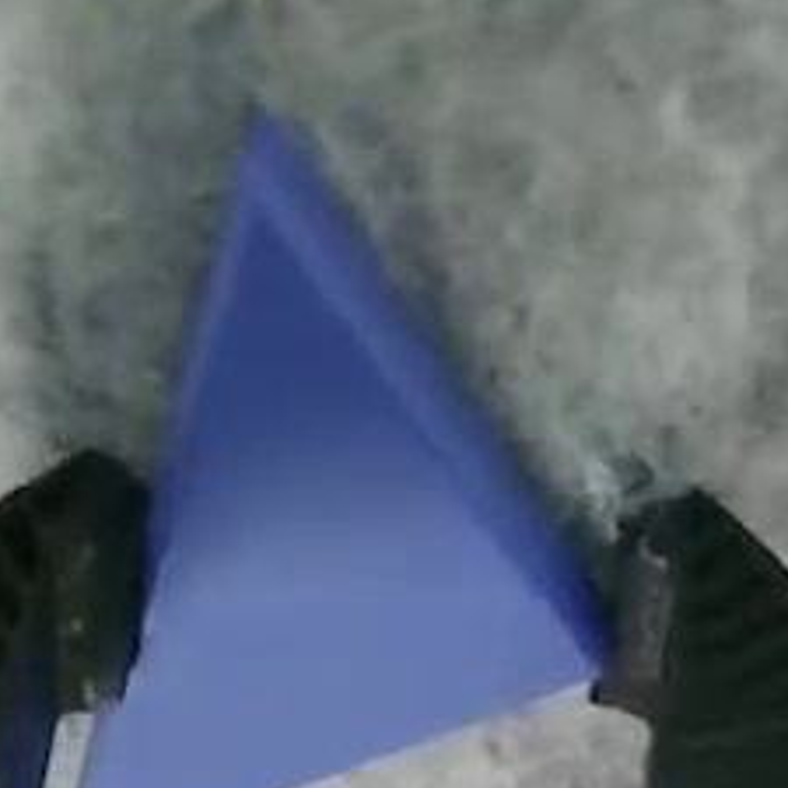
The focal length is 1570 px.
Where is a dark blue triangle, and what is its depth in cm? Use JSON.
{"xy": [365, 590], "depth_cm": 11.3}
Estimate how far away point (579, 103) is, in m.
0.098
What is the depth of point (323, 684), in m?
0.119
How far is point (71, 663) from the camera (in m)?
0.110
